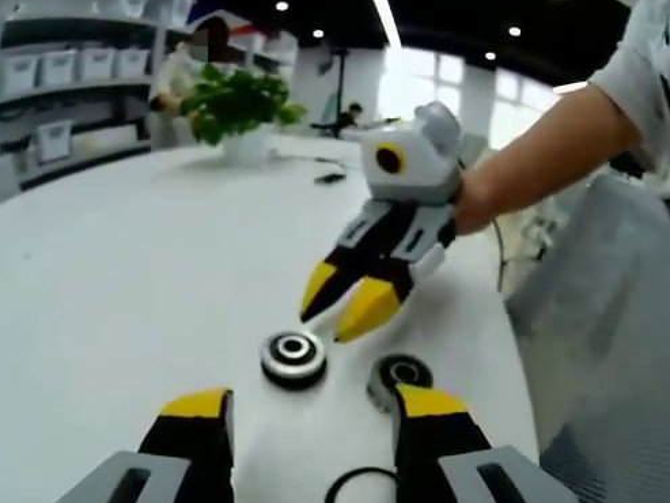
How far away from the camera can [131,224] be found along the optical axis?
35.5 cm

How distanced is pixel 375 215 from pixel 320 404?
0.528 ft

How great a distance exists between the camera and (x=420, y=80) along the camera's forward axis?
14.124 feet

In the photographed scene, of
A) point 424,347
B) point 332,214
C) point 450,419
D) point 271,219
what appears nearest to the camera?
point 450,419

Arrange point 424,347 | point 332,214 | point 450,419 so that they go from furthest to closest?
point 332,214 → point 424,347 → point 450,419

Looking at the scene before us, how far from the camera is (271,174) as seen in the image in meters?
0.703

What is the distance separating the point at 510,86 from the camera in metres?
3.872

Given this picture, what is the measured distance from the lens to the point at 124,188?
1.729 feet

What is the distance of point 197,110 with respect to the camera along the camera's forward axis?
2.138ft

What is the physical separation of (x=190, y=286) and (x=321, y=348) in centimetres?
14.9

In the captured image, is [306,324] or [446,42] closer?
[306,324]

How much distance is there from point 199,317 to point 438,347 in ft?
0.653

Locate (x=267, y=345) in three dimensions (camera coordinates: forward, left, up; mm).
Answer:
(175, 43, -61)

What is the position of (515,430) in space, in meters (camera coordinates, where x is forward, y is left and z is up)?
(0.143, -0.130, -0.122)

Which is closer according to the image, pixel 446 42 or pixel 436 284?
pixel 436 284

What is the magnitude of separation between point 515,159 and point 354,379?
0.847 feet

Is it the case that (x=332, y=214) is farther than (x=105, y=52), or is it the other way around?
(x=105, y=52)

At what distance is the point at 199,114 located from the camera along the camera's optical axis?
65.9 cm

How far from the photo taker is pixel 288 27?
3819 mm

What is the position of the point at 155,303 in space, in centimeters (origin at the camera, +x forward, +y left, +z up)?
(21.8, 15.9, -4.7)

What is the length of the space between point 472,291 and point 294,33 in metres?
5.403

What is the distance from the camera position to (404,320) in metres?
0.247

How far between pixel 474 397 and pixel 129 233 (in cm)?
44.3
